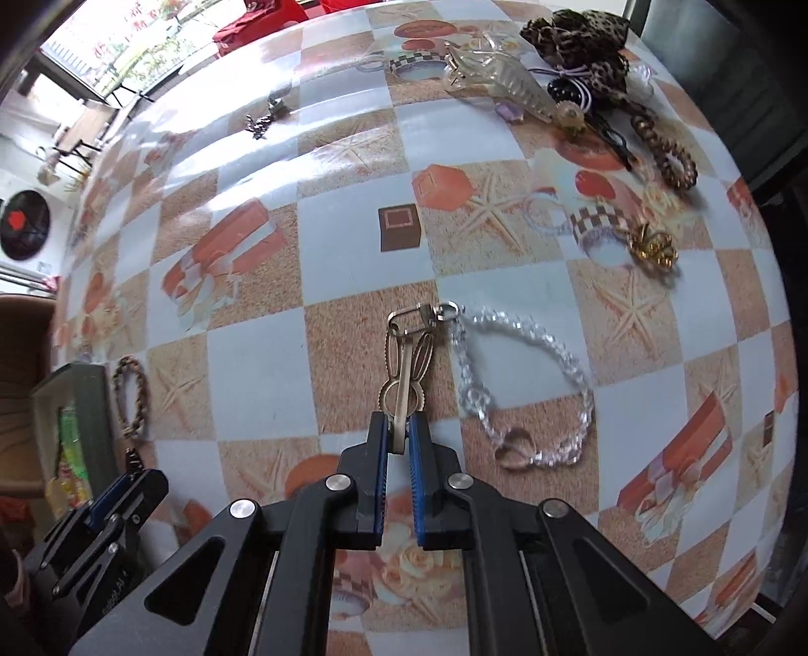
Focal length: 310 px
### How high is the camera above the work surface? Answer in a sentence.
It's 13.9 centimeters up.

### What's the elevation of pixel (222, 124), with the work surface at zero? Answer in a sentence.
It's 0.0 centimeters up.

